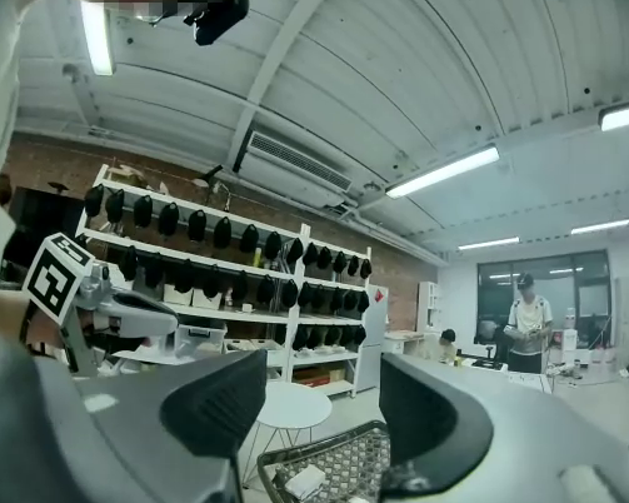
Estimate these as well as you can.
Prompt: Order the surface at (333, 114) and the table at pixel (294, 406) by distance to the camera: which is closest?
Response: the table at pixel (294, 406)

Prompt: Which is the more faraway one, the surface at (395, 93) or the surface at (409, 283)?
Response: the surface at (409, 283)

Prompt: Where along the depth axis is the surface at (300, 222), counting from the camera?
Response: 2.69 meters

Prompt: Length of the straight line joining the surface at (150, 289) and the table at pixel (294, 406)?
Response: 1.35 meters

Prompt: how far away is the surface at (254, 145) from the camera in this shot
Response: 1.68 meters

